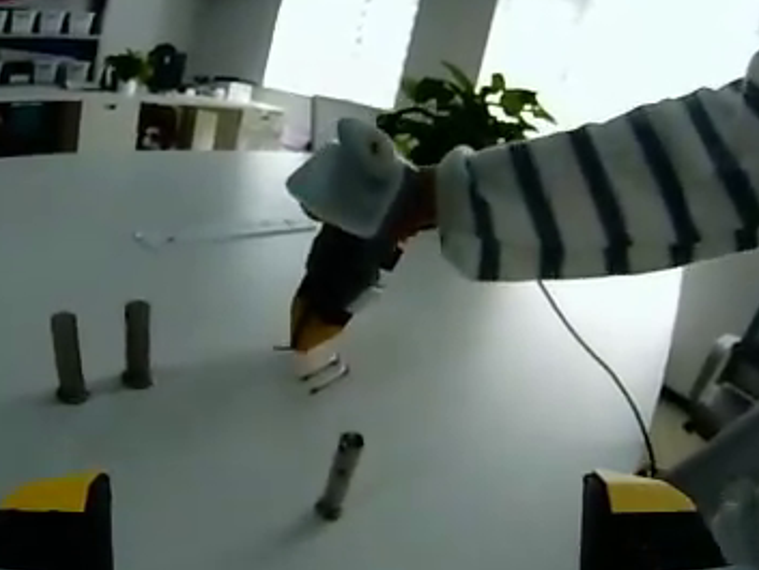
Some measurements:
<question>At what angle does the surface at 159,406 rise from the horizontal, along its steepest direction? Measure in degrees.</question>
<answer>approximately 0°</answer>
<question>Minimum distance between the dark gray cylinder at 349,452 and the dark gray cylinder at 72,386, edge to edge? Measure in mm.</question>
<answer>approximately 176 millimeters</answer>
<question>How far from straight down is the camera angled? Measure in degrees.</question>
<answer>approximately 67°</answer>
